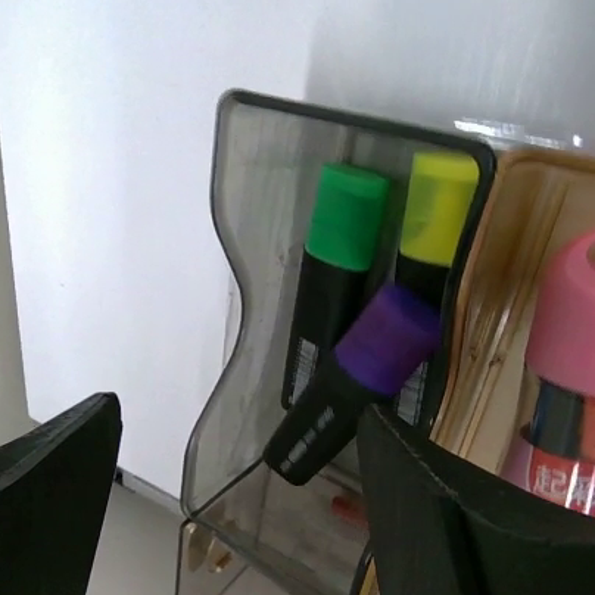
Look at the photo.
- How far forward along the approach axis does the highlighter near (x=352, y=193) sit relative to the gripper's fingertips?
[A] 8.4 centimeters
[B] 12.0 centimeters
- A
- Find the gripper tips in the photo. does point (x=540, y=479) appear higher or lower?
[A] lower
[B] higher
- A
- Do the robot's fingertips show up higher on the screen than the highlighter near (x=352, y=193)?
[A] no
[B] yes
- A
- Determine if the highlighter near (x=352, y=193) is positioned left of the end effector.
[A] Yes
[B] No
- B
